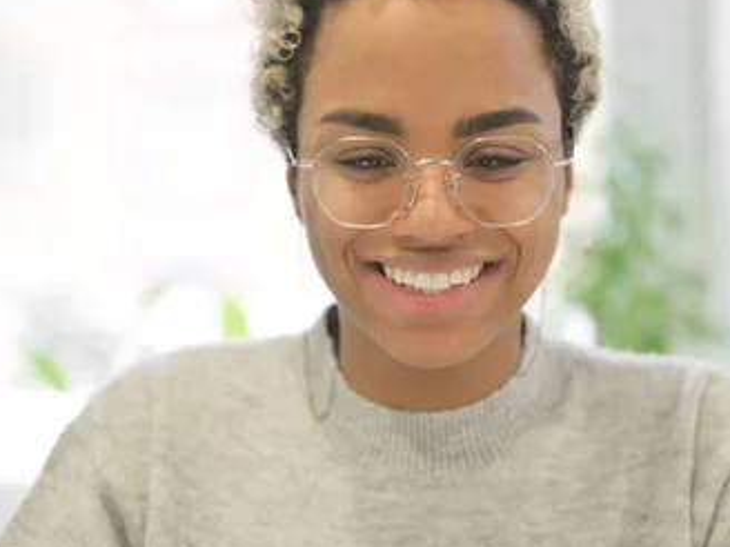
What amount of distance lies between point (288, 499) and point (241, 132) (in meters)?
1.26

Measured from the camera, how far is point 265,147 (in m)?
2.20

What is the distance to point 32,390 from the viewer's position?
2187mm

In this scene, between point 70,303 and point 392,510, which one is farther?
point 70,303

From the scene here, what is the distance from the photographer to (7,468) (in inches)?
83.1

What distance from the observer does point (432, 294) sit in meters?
0.90

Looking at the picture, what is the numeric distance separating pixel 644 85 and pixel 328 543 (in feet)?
4.17

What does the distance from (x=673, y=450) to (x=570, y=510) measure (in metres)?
0.10

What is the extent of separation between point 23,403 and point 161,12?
2.32 ft

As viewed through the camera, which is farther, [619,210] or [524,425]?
[619,210]

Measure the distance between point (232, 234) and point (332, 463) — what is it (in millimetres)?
1199

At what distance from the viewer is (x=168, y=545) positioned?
1035mm

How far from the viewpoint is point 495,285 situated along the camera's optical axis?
2.98ft

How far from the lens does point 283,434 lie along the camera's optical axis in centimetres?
106

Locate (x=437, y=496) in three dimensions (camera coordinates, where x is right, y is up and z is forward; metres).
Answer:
(0.06, -0.18, 1.01)

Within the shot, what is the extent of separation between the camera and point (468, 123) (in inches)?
34.0

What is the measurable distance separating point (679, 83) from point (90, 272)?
1.03 metres

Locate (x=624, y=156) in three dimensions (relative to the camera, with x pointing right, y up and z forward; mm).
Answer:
(403, 181, 1997)

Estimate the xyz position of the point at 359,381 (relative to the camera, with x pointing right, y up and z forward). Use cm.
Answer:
(0, -9, 106)

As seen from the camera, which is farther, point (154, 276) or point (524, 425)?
point (154, 276)

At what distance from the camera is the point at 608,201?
1970 mm
